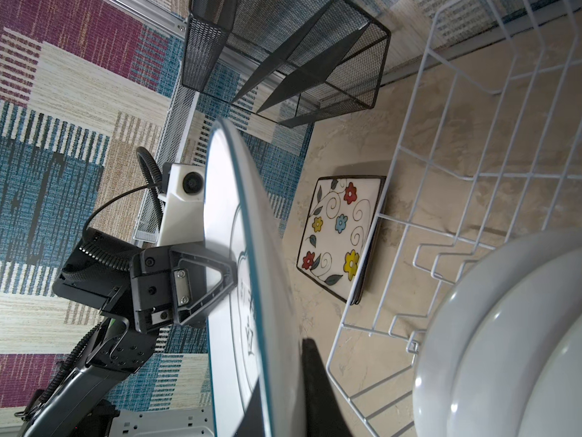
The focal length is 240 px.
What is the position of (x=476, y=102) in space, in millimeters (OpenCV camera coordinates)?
(263, -153, 344)

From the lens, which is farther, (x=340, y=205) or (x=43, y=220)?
(x=43, y=220)

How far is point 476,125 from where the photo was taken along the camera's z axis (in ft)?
1.104

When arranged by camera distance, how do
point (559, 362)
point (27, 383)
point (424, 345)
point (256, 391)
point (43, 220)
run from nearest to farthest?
point (256, 391) < point (559, 362) < point (424, 345) < point (43, 220) < point (27, 383)

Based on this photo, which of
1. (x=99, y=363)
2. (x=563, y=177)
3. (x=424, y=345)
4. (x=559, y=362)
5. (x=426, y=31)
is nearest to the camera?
(x=559, y=362)

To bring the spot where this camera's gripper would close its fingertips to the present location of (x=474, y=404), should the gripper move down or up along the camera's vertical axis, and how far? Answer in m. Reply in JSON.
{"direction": "down", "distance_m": 0.045}

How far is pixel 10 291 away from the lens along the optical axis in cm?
57.8

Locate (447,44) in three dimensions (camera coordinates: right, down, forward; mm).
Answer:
(270, -279, 417)

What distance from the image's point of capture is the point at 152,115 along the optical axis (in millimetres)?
643

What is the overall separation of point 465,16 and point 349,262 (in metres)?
0.402

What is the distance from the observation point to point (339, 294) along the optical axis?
1.449ft

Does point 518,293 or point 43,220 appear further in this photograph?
point 43,220

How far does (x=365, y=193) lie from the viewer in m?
0.443

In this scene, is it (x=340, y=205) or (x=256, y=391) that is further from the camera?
(x=340, y=205)

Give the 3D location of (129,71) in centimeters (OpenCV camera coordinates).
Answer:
(-40.0, -33.9, 60.6)

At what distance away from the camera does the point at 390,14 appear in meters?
0.408

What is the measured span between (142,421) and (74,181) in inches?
20.38

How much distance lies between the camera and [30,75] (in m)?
0.532

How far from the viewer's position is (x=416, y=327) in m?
0.348

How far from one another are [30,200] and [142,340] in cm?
54.4

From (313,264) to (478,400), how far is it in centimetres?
41.1

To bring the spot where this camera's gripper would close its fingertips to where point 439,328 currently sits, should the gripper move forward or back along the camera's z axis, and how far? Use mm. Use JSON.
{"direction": "forward", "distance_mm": 59}

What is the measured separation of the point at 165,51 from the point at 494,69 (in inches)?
27.82

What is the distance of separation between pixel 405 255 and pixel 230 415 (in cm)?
32.0

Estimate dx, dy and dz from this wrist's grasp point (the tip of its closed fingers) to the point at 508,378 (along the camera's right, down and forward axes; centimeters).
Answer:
(11.2, 2.7, 3.1)

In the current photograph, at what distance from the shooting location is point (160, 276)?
8.48 inches

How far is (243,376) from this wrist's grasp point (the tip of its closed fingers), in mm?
88
